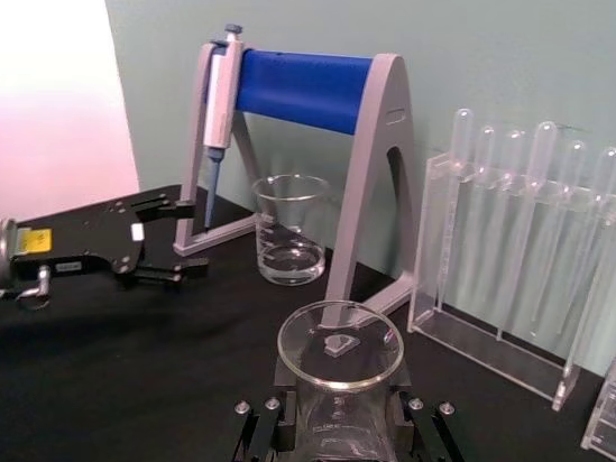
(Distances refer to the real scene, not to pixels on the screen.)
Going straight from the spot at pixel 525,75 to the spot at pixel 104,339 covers 0.47 metres.
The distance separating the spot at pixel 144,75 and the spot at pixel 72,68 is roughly 0.15 metres.
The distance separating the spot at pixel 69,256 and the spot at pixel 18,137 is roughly 0.68 metres.
